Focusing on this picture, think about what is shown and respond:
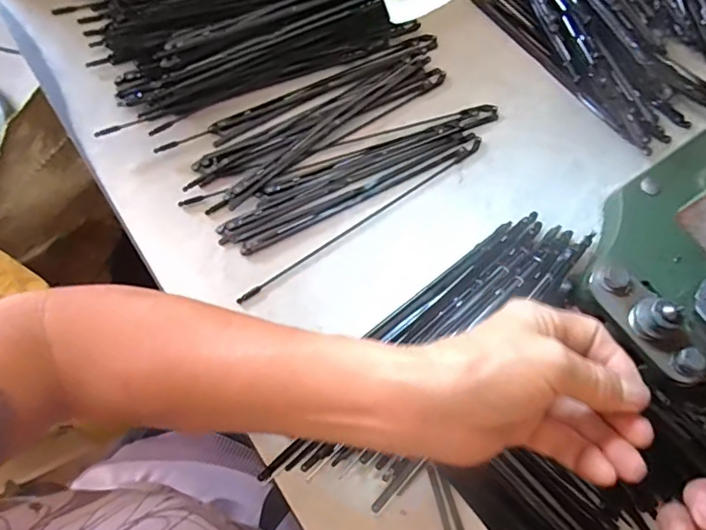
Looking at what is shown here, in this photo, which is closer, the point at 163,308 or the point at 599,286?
the point at 163,308

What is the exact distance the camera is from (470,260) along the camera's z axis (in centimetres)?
33.5

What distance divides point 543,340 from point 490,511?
0.440ft

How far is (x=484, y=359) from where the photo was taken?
0.210 meters

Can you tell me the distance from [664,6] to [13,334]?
495 millimetres

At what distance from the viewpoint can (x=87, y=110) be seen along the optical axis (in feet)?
1.239

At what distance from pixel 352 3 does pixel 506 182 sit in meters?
0.179

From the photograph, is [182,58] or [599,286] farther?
[182,58]

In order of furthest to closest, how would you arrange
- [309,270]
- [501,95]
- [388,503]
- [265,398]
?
[501,95]
[309,270]
[388,503]
[265,398]

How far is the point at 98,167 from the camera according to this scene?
14.22 inches

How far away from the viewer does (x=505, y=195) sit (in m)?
0.360

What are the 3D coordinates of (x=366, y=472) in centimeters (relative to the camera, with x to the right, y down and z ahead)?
(0.8, 12.1, 29.9)

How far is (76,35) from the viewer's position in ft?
1.297

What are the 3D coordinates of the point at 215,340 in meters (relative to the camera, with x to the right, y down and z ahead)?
(-0.064, 0.035, 0.242)

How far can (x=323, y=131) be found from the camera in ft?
1.209

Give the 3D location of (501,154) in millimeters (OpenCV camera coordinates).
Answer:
(109, -81, 369)

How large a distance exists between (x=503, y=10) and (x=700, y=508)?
0.364 metres

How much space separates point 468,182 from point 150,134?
8.84 inches

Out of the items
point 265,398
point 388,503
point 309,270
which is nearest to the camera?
point 265,398

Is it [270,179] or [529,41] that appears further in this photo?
[529,41]

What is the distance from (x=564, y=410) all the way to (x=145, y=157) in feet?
1.015

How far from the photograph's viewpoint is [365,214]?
0.353 meters

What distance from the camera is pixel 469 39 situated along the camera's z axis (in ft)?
1.313
